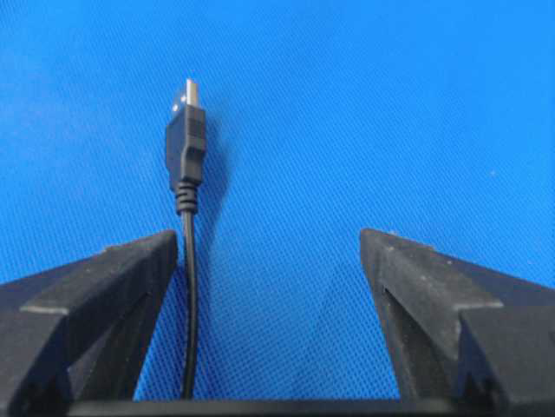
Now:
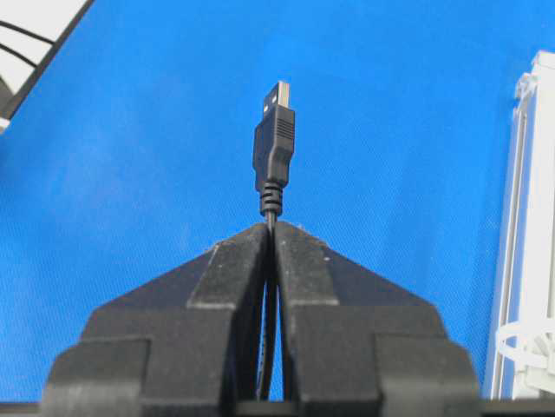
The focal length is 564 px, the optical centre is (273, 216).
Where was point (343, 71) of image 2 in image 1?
out of view
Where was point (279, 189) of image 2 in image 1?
moved
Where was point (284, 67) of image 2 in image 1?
out of view
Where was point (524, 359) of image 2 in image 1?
out of view
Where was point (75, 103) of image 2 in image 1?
out of view
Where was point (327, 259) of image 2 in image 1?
on the gripper
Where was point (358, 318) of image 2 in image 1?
on the gripper
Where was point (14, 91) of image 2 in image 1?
out of view
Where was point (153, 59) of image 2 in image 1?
out of view
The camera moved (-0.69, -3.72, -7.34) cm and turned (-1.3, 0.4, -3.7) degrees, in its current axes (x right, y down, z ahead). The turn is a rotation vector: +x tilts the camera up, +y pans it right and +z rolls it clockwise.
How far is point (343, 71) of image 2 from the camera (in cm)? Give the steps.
Same point in image 1: out of view, so can't triangulate
Depth by eye ≈ 31.5 cm
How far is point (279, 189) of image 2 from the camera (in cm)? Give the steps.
Same point in image 1: it moved, so can't triangulate
Depth by eye ≈ 14.8 cm
